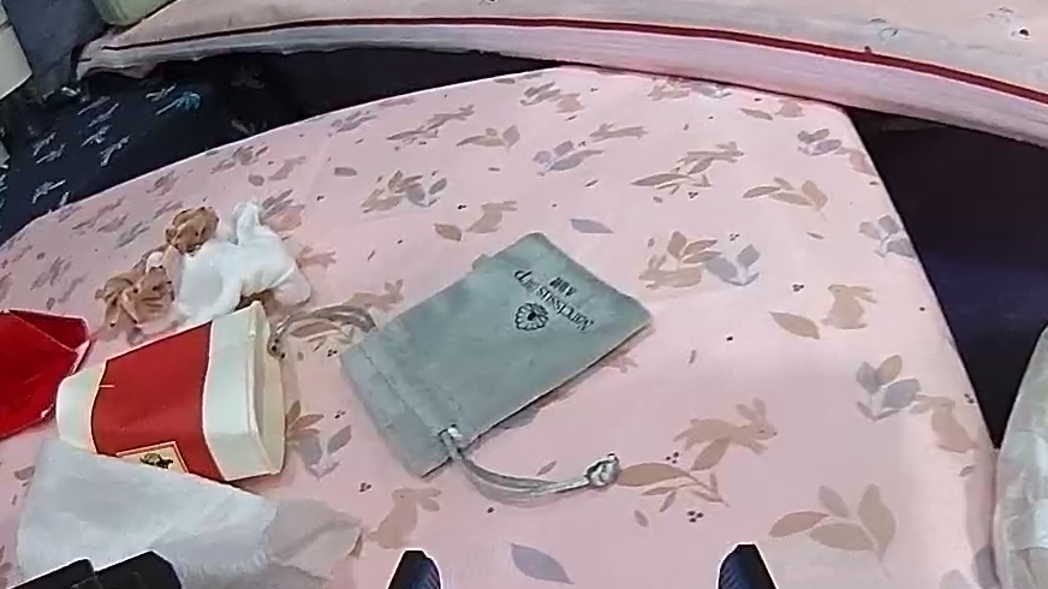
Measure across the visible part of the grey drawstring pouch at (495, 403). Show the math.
Actual size ≈ 9.7 cm
Edge pixels: (404, 464), (642, 306)
Size in pixels = √((642 - 404)² + (464 - 306)²) = 286 px
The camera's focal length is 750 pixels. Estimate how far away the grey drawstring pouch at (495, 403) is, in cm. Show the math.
Distance = focal length × actual size / size in pixels = 750 × 9.7 / 286 = 25.4 cm
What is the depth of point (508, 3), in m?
0.423
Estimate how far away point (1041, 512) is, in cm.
16.2
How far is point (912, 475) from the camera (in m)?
0.199
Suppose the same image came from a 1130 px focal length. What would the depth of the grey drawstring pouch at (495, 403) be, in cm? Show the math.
Distance = focal length × actual size / size in pixels = 1130 × 9.7 / 286 = 38.3 cm
